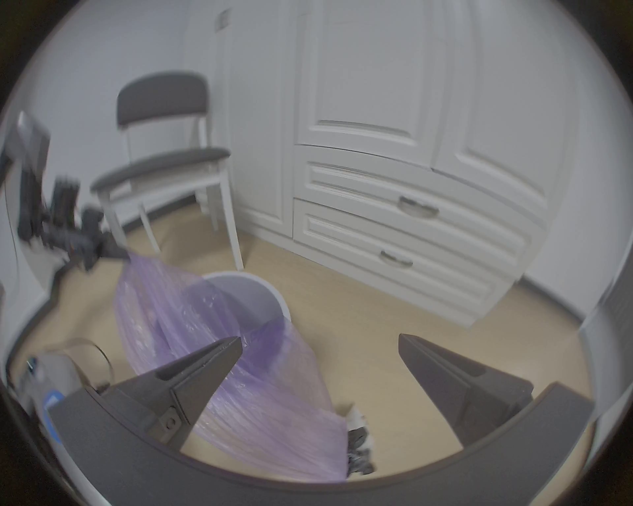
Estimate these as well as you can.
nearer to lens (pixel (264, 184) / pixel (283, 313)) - pixel (283, 313)
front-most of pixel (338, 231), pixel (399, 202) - pixel (399, 202)
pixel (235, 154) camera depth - 62.3 cm
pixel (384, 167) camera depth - 39.8 cm
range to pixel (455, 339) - 46.4 cm
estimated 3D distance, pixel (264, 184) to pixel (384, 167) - 45.0 cm
